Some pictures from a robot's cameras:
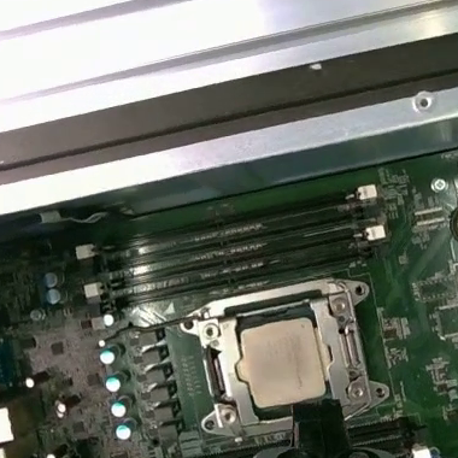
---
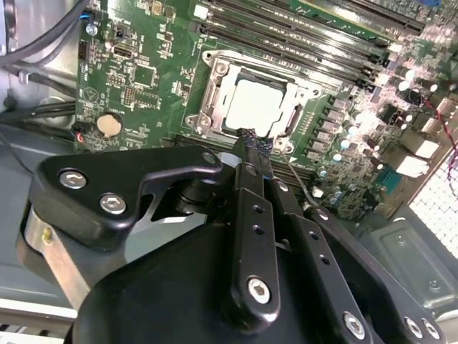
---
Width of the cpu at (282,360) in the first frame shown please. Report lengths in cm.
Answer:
4.5 centimeters.
